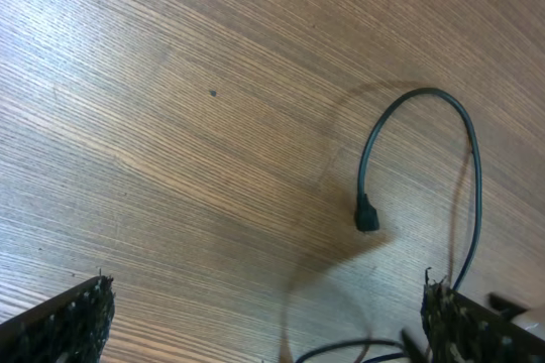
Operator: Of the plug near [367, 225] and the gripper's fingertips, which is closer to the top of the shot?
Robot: The plug near [367, 225]
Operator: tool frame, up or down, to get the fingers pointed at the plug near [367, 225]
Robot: Down
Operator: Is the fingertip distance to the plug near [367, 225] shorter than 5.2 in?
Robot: No
